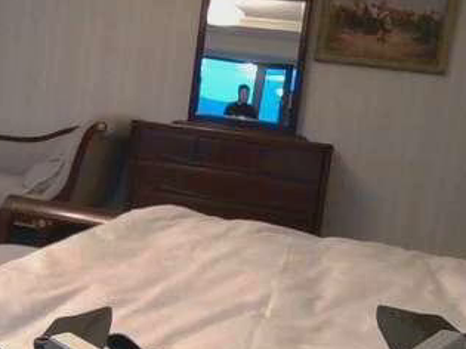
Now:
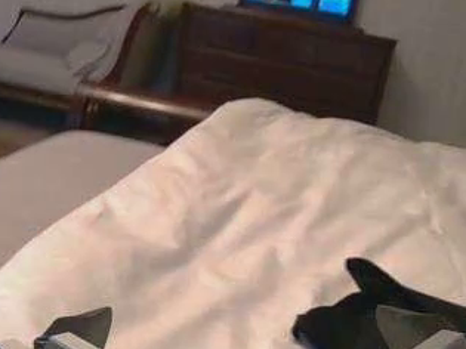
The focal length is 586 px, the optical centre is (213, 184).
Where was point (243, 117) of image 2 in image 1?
[140, 222]
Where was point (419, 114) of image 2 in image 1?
[364, 214]
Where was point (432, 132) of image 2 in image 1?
[382, 230]
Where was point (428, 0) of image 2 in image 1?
[363, 108]
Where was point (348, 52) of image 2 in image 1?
[288, 159]
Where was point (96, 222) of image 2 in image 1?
out of view
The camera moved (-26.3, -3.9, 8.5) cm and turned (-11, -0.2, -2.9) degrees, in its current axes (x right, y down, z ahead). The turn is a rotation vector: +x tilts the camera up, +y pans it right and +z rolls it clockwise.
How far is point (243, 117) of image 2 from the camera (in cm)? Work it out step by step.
In image 1: (140, 222)
Lens distortion: small
Corrected for the turn = (140, 222) rotated by (11, 0.2, 2.9) degrees = (143, 105)
Parallax in x = 143 - 243 = -100 px
Pixels from centre = 143 - 213 = -70 px
Depth = (focal length · move right - pixels from centre · move ahead) / parallax = (586 · (-26.3) - (-70) · 8.5) / (-100) = (-15411.8 - (-595)) / (-100) = -14816.8 / (-100) = 148.2 cm
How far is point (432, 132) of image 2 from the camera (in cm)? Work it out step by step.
In image 1: (382, 230)
Lens distortion: small
Corrected for the turn = (382, 230) rotated by (11, 0.2, 2.9) degrees = (385, 126)
Parallax in x = 385 - 432 = -47 px
Pixels from centre = 385 - 213 = 172 px
Depth = (focal length · move right - pixels from centre · move ahead) / parallax = (586 · (-26.3) - 172 · 8.5) / (-47) = (-15411.8 - 1462) / (-47) = -16873.8 / (-47) = 359.0 cm
